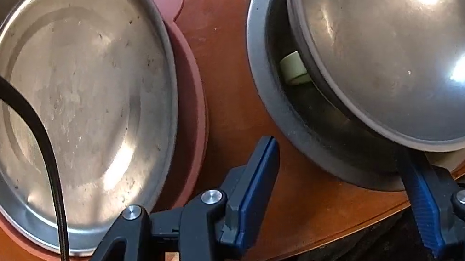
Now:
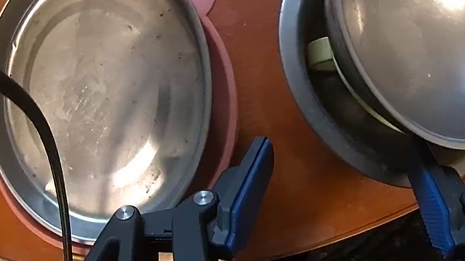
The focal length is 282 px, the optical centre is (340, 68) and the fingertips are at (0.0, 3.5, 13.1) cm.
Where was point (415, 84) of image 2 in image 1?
[389, 85]
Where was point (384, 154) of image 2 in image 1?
[362, 157]
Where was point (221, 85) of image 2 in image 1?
[188, 91]
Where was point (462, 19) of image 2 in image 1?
[437, 16]
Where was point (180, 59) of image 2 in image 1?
[149, 66]
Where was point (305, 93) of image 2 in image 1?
[274, 96]
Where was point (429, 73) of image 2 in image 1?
[404, 73]
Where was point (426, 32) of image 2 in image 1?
[399, 30]
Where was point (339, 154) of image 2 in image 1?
[313, 158]
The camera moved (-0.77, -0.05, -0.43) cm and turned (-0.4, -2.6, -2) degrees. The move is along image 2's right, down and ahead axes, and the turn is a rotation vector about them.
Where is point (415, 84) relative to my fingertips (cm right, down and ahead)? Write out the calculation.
Match in image 1: (389, 85)
Lens distortion: too large to triangulate
Depth ≈ 11.4 cm
Right of the camera = (x − centre x) × depth ÷ focal length = (415 − 340) × 11.4 ÷ 282 = 3.0 cm
Down from the camera = (y − centre y) × depth ÷ focal length = (84 − 68) × 11.4 ÷ 282 = 0.6 cm
From the fingertips = (right, down, depth) − fingertips = (3.0, 0.6, 11.4) − (0.0, 3.5, 13.1) = (3.0, -2.9, -1.7) cm
Between the fingers? no
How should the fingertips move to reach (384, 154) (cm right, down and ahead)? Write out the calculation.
Match in image 1: (362, 157)
Lens distortion: too large to triangulate
Depth ≈ 11.8 cm
Right of the camera ≈ 1.9 cm
Down from the camera ≈ 3.8 cm
From the fingertips = (right, down, depth) − fingertips = (1.9, 3.8, 11.8) − (0.0, 3.5, 13.1) = (1.9, 0.3, -1.3) cm
Between the fingers? yes
